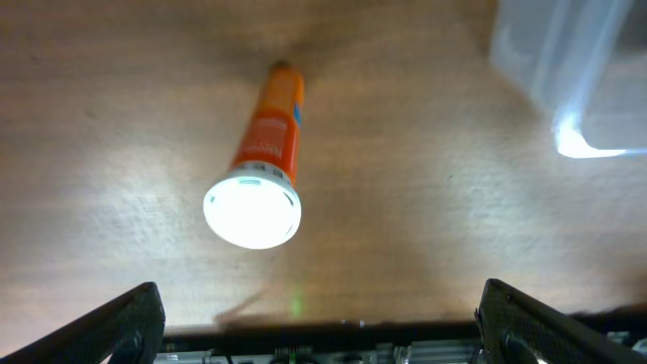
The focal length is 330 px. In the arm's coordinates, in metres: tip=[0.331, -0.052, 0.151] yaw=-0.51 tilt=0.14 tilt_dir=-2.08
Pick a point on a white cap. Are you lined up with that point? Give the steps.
White cap: pixel (253, 203)
Spot straight below the gripper: (323, 98)
Offset right in the picture ≈ -0.025 m
Offset up in the picture ≈ 0.006 m (measured parallel to the ground, though from here the point appears below the landing spot)
Picture right, in the arm's axes = (cos(yaw), sin(yaw)) = (cos(-0.51), sin(-0.51)) = (0.873, -0.488)
Picture up, in the arm's axes = (-sin(yaw), cos(yaw)) = (0.488, 0.873)
Move = offset right × picture right + offset up × picture up = -0.025 × (0.873, -0.488) + 0.006 × (0.488, 0.873) = (-0.019, 0.017) m
Target = tip + move = (0.331, -0.052) + (-0.019, 0.017) = (0.312, -0.035) m
Length of the move = √((-0.019)² + 0.017²) = 0.025 m
Lined up (within 0.02 m)? 0.025 ≥ 0.02, so no
